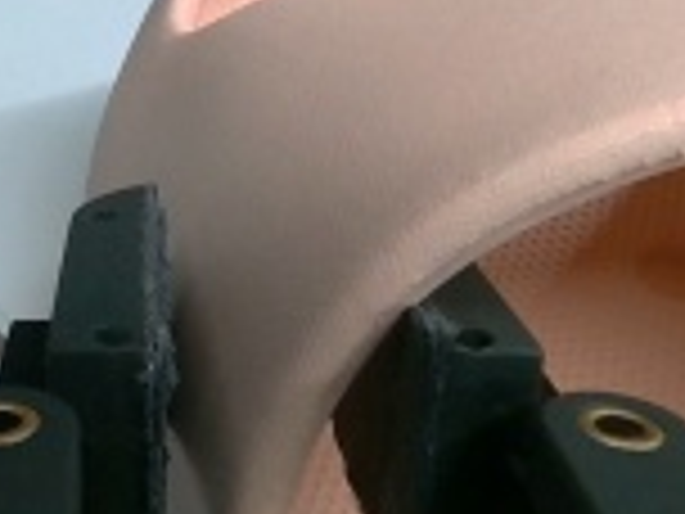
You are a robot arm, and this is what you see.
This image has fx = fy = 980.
Prompt: What's the distance to the spot at (516, 390) from the camera position?
Response: 77 millimeters

Prompt: What's the distance to the spot at (552, 448) from the camera position?
Response: 73 millimeters

Prompt: What's the distance to the spot at (344, 47) from the camera position?
Response: 96 millimeters

Prompt: What's the distance to the spot at (155, 475) from the camera position?
Response: 79 millimeters

Prompt: What's the distance to the spot at (159, 105) from the camera position?
Response: 120 millimeters

